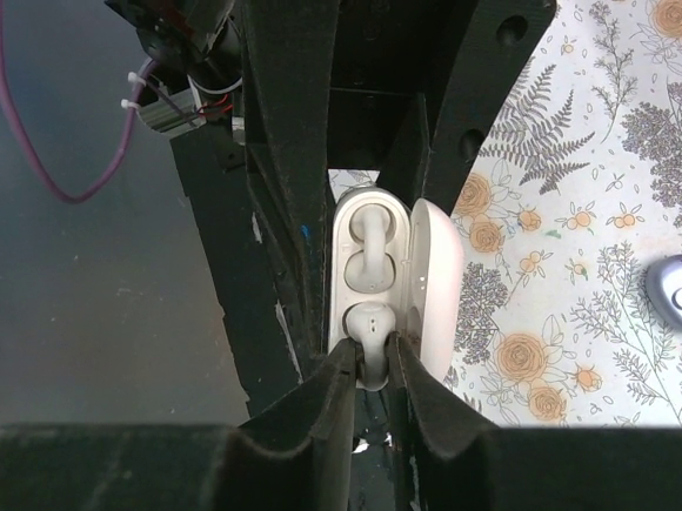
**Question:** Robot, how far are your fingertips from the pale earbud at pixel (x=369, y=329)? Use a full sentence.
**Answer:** The Euclidean distance from the gripper fingertips to the pale earbud at pixel (x=369, y=329) is 0.9 centimeters.

